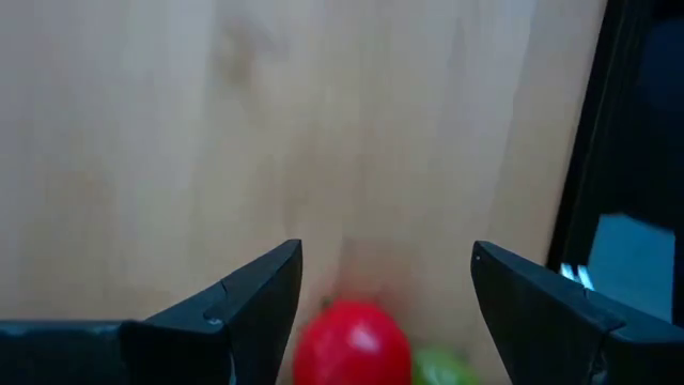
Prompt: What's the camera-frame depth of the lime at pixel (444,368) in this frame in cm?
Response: 22

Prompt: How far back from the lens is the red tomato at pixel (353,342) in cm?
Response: 18

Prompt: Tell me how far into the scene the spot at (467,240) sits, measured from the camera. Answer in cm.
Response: 24

